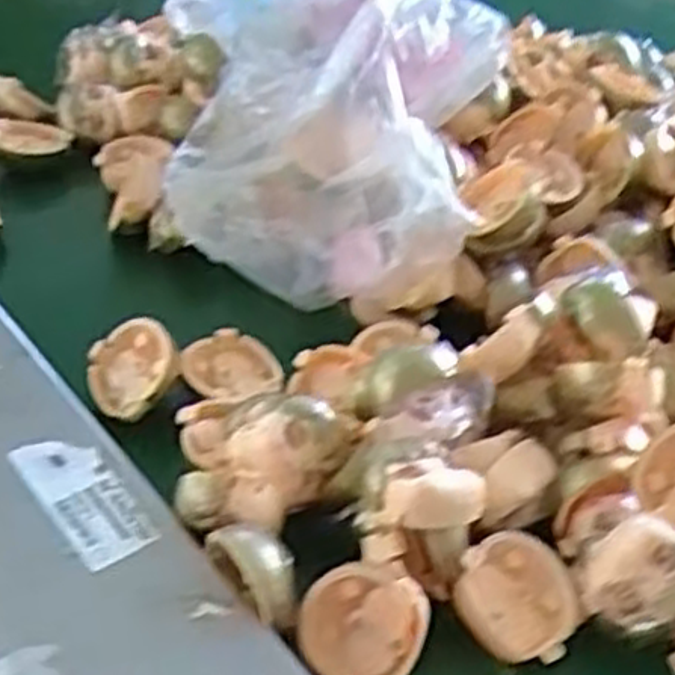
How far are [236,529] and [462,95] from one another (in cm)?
29.5

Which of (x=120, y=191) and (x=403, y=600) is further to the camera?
(x=120, y=191)

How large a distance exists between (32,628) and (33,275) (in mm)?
289

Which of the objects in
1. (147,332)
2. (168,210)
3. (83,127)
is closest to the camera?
(147,332)

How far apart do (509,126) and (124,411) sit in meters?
0.291

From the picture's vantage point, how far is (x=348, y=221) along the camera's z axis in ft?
1.835

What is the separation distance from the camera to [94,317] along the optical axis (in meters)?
0.640

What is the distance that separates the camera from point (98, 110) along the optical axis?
0.724m

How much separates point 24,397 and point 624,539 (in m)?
0.272

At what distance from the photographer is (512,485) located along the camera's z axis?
446 millimetres

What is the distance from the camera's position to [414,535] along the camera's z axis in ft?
1.398

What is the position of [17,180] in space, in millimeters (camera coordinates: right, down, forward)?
(-210, -103, 684)

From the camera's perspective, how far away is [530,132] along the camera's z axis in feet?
2.061

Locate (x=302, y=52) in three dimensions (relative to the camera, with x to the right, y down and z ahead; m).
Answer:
(-0.020, -0.168, 0.612)

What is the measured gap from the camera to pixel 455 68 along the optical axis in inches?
22.79

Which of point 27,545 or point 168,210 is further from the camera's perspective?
point 168,210

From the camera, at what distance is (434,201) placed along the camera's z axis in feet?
1.757

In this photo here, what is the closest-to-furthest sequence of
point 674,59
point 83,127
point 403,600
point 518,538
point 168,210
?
point 403,600 < point 518,538 < point 168,210 < point 83,127 < point 674,59

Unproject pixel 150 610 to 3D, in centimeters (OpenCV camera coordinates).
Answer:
(-7.1, 10.4, 40.8)

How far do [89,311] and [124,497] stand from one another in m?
0.216

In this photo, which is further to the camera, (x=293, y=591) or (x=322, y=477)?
(x=322, y=477)

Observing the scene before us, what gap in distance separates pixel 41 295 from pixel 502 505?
0.329m

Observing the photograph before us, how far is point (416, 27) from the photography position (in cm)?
58.1
